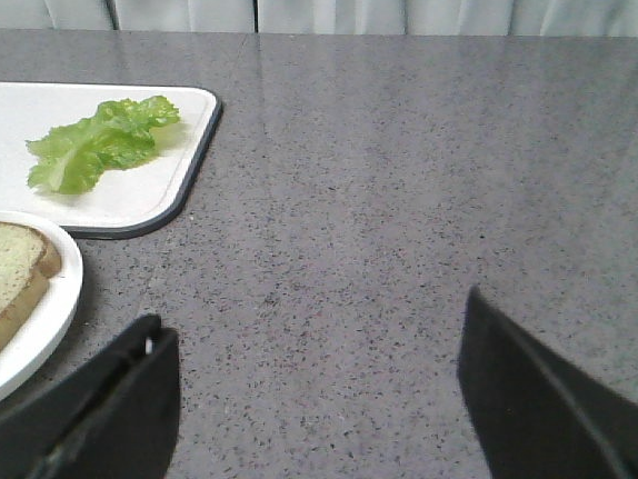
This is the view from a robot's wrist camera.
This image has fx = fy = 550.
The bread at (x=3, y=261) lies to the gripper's left.
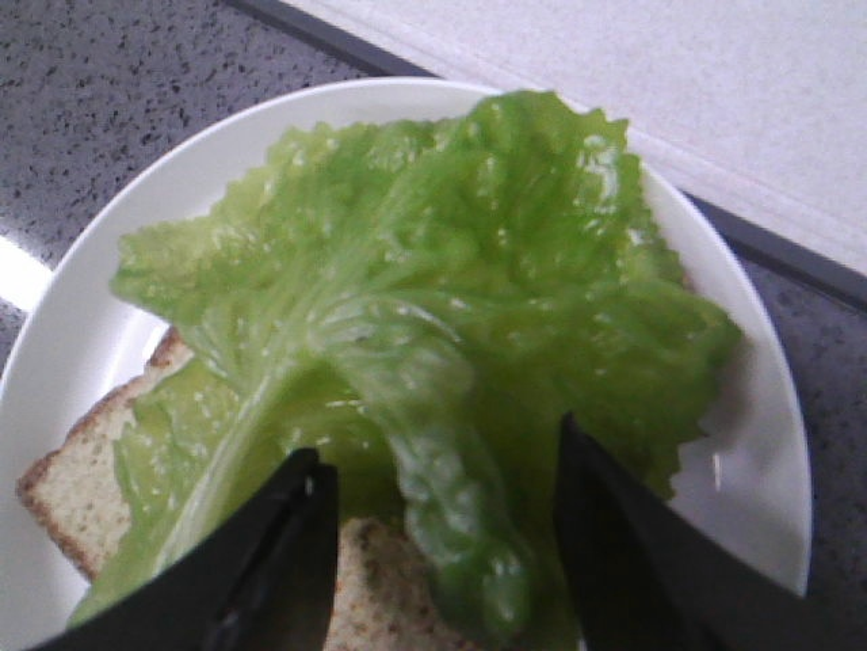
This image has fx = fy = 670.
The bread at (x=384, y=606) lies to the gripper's left.
